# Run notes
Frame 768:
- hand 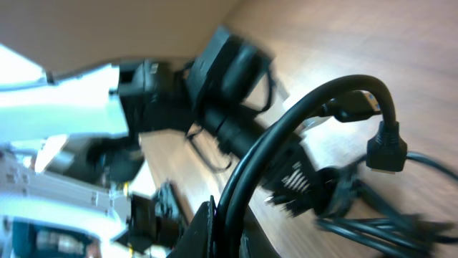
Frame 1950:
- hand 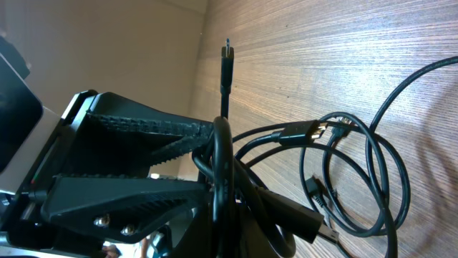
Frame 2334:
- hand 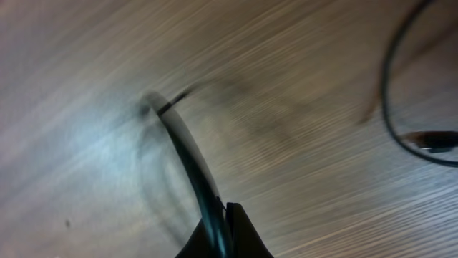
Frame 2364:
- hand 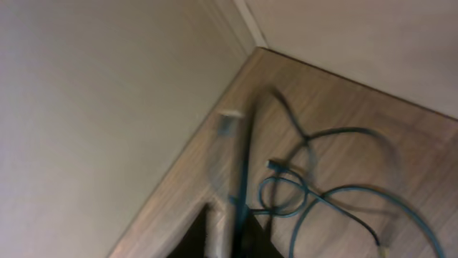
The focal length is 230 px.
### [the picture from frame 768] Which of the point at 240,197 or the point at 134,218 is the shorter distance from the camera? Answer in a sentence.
The point at 240,197 and the point at 134,218 differ in depth, and the closer of them is the point at 240,197.

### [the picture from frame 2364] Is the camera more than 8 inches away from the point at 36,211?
yes

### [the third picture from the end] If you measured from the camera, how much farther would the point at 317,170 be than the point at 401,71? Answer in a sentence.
Depth-wise, the point at 317,170 exceeds the point at 401,71 by 3.5 inches.

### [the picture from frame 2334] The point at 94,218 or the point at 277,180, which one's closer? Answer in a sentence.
Comparing how far the point at 277,180 and the point at 94,218 are from the camera, the nearer is the point at 277,180.

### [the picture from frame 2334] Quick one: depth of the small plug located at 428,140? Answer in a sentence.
From the look of it, the small plug located at 428,140 is 10.5 inches from the camera.

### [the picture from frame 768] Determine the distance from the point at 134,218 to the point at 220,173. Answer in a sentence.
Between the point at 134,218 and the point at 220,173, the distance is 8.1 inches.

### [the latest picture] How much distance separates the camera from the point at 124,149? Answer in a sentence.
From the look of it, the point at 124,149 is 17.3 inches from the camera.

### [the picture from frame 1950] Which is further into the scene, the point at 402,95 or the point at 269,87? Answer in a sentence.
Of the point at 402,95 and the point at 269,87, the one farther from the camera is the point at 269,87.

